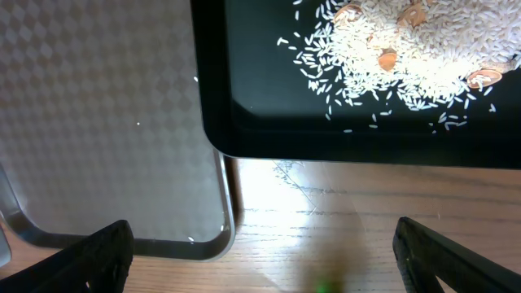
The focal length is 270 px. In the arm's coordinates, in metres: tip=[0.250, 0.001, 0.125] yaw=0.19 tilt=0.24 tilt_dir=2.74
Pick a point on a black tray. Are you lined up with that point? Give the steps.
Black tray: at (264, 121)
Spot straight below the gripper: (289, 146)
Offset right in the picture: about -0.024 m
Offset up in the picture: about 0.015 m
Picture right, in the arm's axes = (cos(yaw), sin(yaw)) = (cos(0.19), sin(0.19)) = (0.982, 0.189)
Picture up, in the arm's axes = (-sin(yaw), cos(yaw)) = (-0.189, 0.982)
Move = offset right * picture right + offset up * picture up = -0.024 * (0.982, 0.189) + 0.015 * (-0.189, 0.982) = (-0.026, 0.010) m
Goal = tip + move = (0.250, 0.001) + (-0.026, 0.010) = (0.224, 0.011) m
Length of the move = sqrt((-0.026)^2 + 0.010^2) = 0.028 m
Lined up (within 0.02 m)? 0.028 >= 0.02, so no
